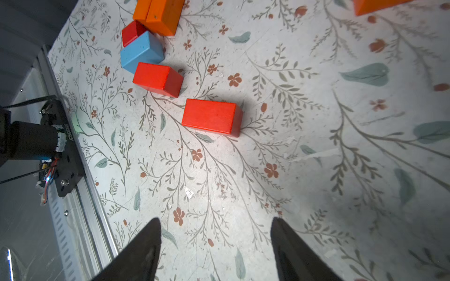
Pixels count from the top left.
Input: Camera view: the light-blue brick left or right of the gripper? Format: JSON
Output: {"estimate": "left"}
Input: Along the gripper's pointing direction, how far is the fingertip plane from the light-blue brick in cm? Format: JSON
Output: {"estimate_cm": 18.0}
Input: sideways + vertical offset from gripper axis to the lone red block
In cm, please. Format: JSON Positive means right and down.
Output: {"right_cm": -0.8, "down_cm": -3.4}
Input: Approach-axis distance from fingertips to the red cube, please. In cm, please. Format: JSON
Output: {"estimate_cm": 20.6}
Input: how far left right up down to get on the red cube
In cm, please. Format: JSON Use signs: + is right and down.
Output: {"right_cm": -12.8, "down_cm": -11.3}
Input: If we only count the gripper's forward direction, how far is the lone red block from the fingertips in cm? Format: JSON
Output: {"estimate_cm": 9.0}
